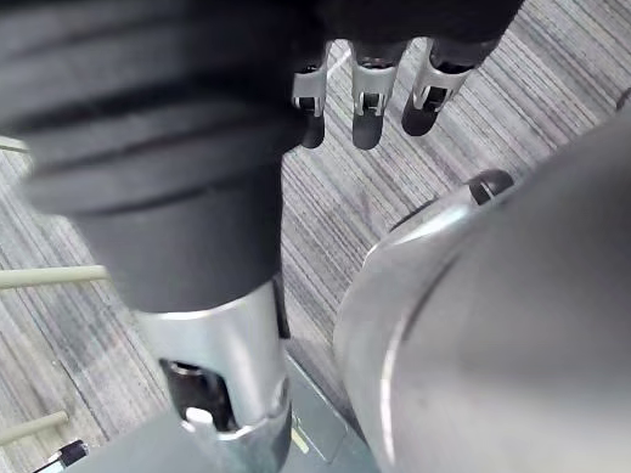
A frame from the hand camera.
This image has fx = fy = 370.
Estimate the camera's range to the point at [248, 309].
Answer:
Approx. 6.4 cm
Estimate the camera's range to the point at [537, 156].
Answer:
Approx. 47.5 cm
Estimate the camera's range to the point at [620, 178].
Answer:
Approx. 7.5 cm
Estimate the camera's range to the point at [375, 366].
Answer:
Approx. 13.4 cm
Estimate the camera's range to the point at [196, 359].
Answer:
Approx. 6.4 cm
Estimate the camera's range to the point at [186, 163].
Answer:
Approx. 4.8 cm
